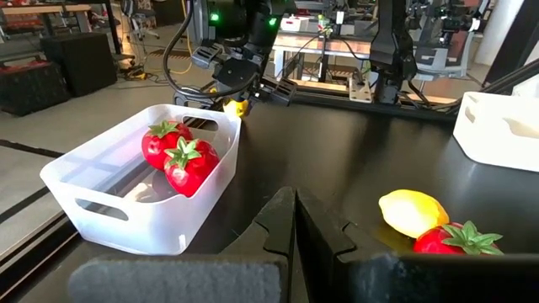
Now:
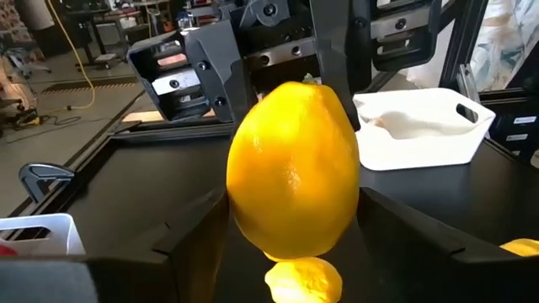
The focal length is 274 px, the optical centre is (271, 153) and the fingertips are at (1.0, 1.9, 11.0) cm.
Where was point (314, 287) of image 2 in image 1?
[429, 211]
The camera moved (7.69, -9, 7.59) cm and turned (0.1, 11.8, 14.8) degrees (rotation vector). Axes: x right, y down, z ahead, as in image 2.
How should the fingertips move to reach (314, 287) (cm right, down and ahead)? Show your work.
Same point in image 1: (429, 211)
Lens distortion: small
With the camera's turn undone = (429, 211) rotated by (-0.1, -11.8, -14.8) degrees = (370, 175)
Disparity in y = 175 − 287 = -112 px
Pixels from centre = 175 − 153 = 22 px
Depth = (focal length × move down − pixels from centre × move ahead) / disparity = (274 × (-9) − 22 × 7.59) / (-112) = (-2466 − 166.98) / (-112) = -2632.98 / (-112) = 23.5 cm
Right of the camera = (x − centre x) × depth / focal length = (314 − 271) × 23.5 / 274 = 3.7 cm
Down from the camera = (y − centre y) × depth / focal length = (287 − 153) × 23.5 / 274 = 11.5 cm
From the fingertips = (right, down, depth) − fingertips = (3.7, 11.5, 23.5) − (1.0, 1.9, 11.0) = (2.7, 9.6, 12.5) cm
Between the fingers? no
